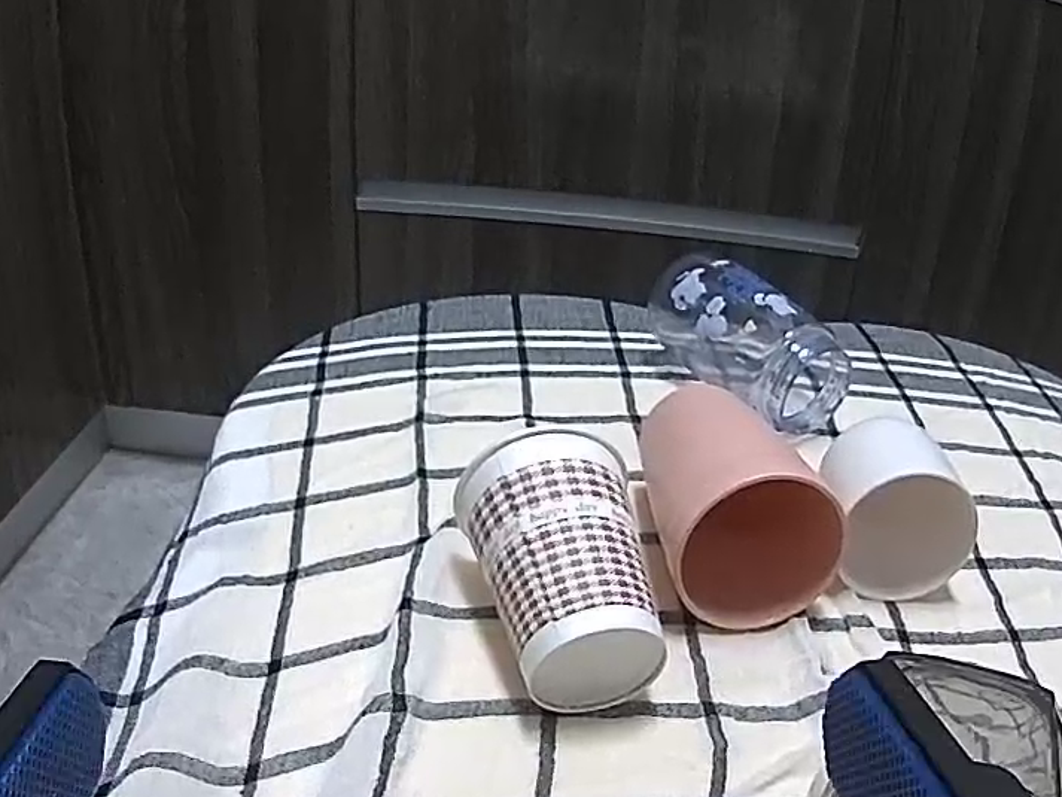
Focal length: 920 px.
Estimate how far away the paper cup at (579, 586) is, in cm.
34.6
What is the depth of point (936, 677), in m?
0.213
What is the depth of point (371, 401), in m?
0.511
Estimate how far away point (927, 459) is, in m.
0.352
